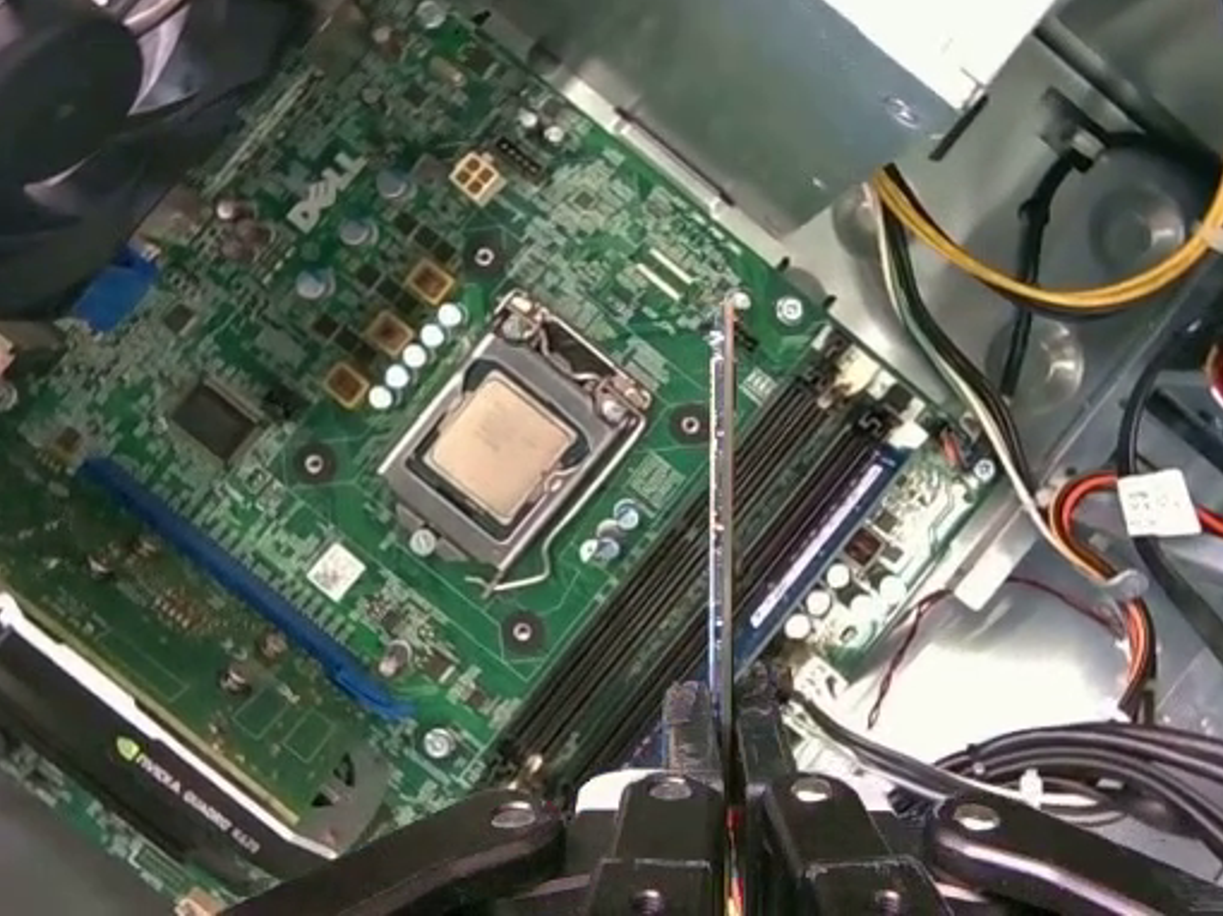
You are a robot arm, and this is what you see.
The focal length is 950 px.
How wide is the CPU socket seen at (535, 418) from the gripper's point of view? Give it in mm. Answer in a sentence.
In reality, the CPU socket seen at (535, 418) is 49 mm wide.
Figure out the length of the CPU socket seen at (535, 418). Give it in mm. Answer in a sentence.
Judging from the image, the CPU socket seen at (535, 418) is about 69 mm long.
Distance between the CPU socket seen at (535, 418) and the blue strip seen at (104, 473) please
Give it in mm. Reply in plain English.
Straight-line distance, the CPU socket seen at (535, 418) to the blue strip seen at (104, 473): 116 mm.
